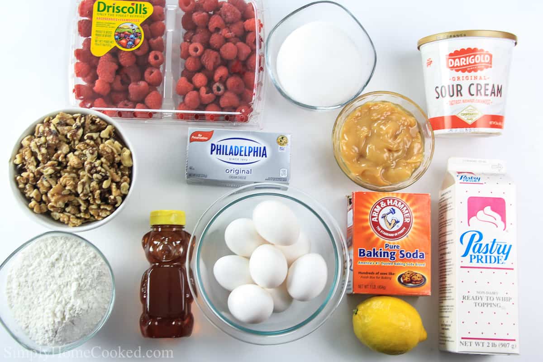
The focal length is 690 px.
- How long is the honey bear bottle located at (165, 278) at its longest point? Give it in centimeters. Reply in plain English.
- It comes to about 15.0 cm.
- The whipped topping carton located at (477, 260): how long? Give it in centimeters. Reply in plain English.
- Around 23.2 cm, longest side.
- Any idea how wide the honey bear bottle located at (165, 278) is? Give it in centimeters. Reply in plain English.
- My estimate is 5.3 cm.
